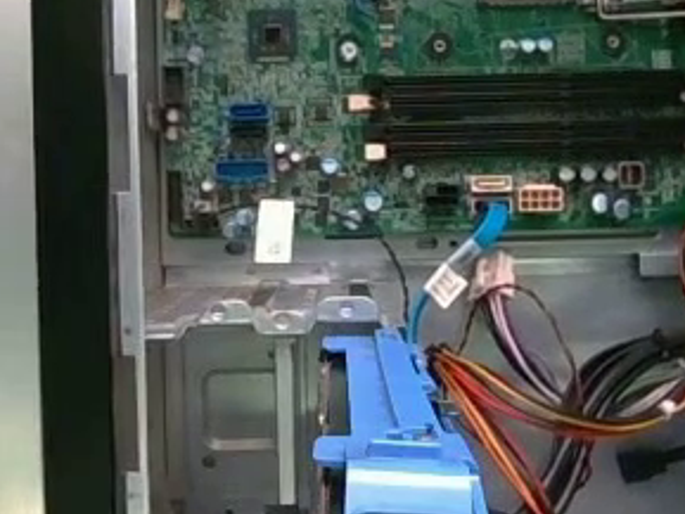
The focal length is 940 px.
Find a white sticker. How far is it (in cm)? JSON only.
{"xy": [276, 214], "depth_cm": 34.6}
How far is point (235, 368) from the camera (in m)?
0.416
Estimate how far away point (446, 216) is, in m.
0.400
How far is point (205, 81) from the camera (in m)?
0.402
